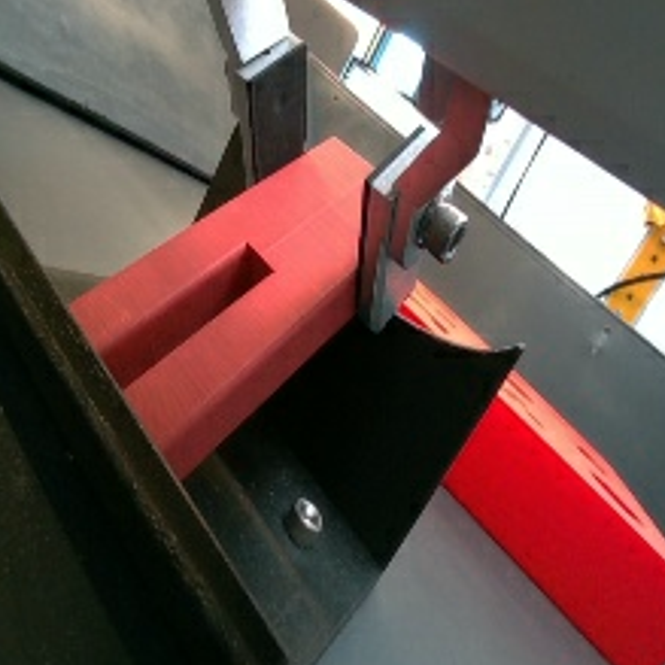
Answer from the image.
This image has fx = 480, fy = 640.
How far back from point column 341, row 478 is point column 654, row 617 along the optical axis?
3.4 inches

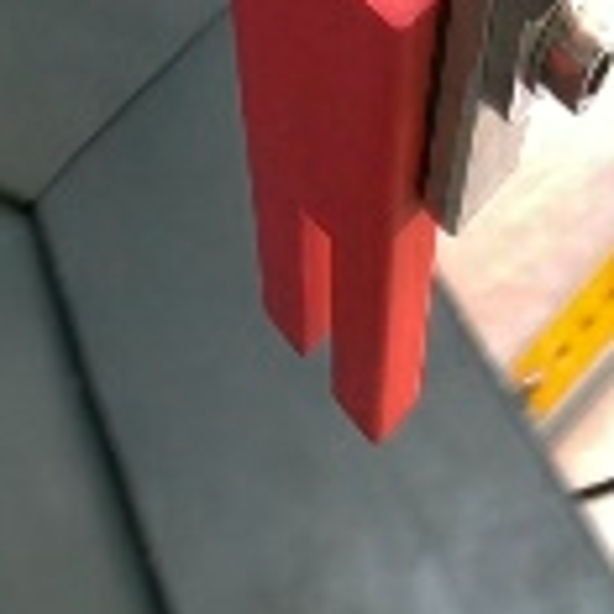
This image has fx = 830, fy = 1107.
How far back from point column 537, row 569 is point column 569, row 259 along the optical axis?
5.5 inches

